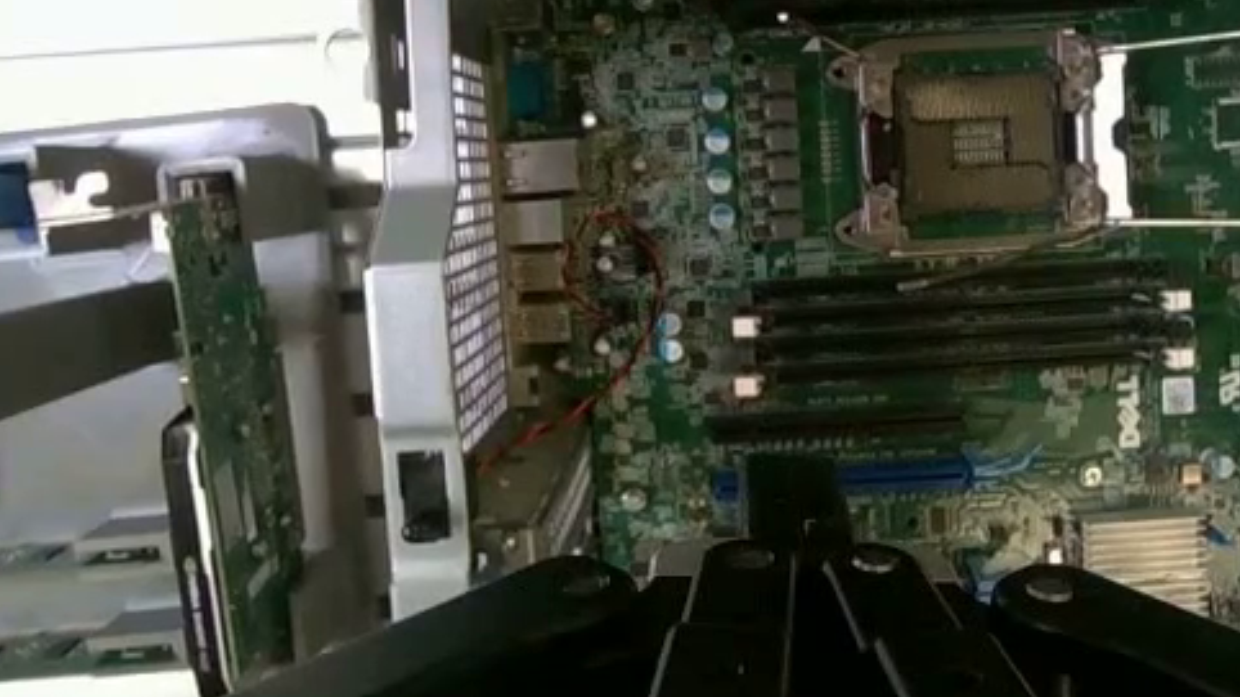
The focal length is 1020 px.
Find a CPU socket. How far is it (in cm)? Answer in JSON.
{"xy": [978, 137], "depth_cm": 35.4}
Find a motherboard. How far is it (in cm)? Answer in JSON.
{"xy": [909, 186], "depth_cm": 35.4}
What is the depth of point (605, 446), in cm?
36.4
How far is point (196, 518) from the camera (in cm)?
30.2
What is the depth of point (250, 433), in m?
0.328
